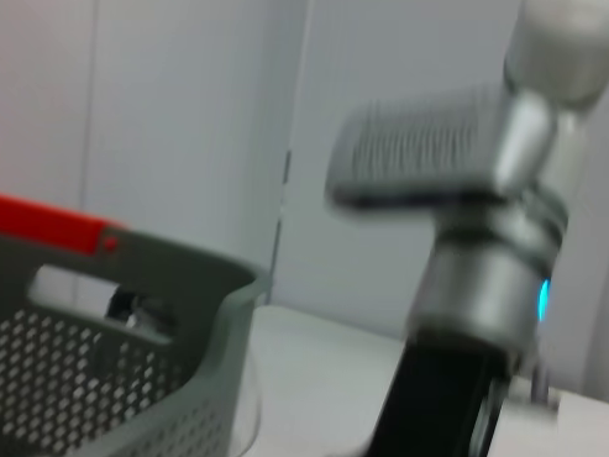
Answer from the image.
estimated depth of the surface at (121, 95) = 0.631 m
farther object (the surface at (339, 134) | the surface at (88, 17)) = The surface at (339, 134)
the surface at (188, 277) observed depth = 0.434 m
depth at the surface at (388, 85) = 0.904 m
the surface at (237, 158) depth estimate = 0.836 m
